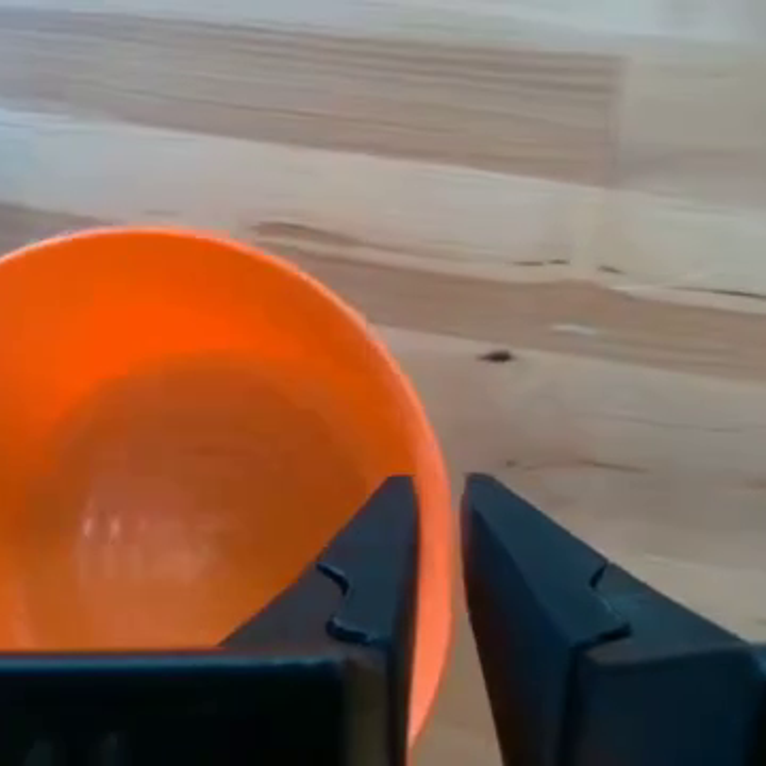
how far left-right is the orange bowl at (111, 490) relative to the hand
left 6.8 centimetres
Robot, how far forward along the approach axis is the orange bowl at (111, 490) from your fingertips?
3.7 centimetres
